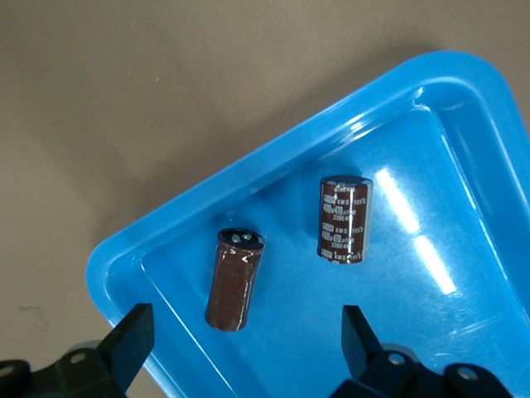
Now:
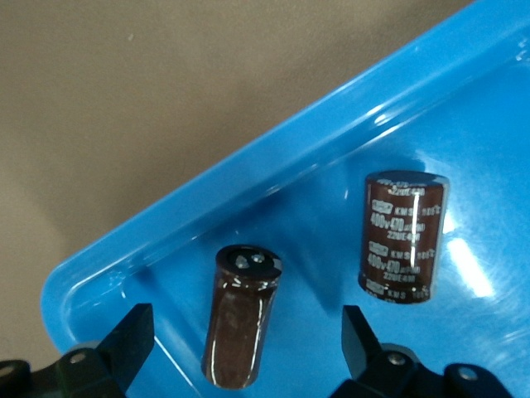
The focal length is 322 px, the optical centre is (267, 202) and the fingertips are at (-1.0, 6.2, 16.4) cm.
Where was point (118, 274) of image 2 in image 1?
[140, 251]
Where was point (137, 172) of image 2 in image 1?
[158, 174]
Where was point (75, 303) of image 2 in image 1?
[110, 272]
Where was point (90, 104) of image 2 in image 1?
[124, 125]
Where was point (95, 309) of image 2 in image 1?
[123, 277]
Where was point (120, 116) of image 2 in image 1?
[146, 134]
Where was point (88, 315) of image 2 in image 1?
[119, 281]
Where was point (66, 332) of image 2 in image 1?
[104, 293]
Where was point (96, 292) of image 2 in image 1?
[124, 264]
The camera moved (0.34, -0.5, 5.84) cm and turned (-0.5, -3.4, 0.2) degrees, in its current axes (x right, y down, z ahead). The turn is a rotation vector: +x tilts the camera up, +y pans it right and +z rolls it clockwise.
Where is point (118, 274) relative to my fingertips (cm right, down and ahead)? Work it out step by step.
Same point in image 1: (140, 251)
Lens distortion: small
Without the rotation = (140, 251) rotated by (0.5, 3.4, -0.2) degrees = (162, 248)
Parallax in x = 162 − 118 = 44 px
Pixels from centre = 162 − 267 = -105 px
Depth = (focal length × move right − pixels from centre × move ahead) / parallax = (322 × 0.34 − (-105) × 5.84) / 44 = (109.48 − (-613.2)) / 44 = 722.68 / 44 = 16.4 cm
Right of the camera = (x − centre x) × depth / focal length = (118 − 267) × 16.4 / 322 = -7.6 cm
Down from the camera = (y − centre y) × depth / focal length = (274 − 202) × 16.4 / 322 = 3.7 cm
From the fingertips = (right, down, depth) − fingertips = (-7.6, 3.7, 16.4) − (-1.0, 6.2, 16.4) = (-6.6, -2.5, 0.0) cm
Between the fingers? no
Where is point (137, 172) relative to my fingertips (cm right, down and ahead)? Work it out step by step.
Same point in image 1: (158, 174)
Lens distortion: small
Without the rotation = (158, 174) rotated by (0.5, 3.4, -0.2) degrees = (179, 172)
Parallax in x = 179 − 137 = 42 px
Pixels from centre = 179 − 267 = -88 px
Depth = (focal length × move right − pixels from centre × move ahead) / parallax = (322 × 0.34 − (-88) × 5.84) / 42 = (109.48 − (-513.92)) / 42 = 623.4 / 42 = 14.8 cm
Right of the camera = (x − centre x) × depth / focal length = (137 − 267) × 14.8 / 322 = -6.0 cm
Down from the camera = (y − centre y) × depth / focal length = (172 − 202) × 14.8 / 322 = -1.4 cm
From the fingertips = (right, down, depth) − fingertips = (-6.0, -1.4, 14.8) − (-1.0, 6.2, 16.4) = (-5.0, -7.6, -1.6) cm
Between the fingers? no
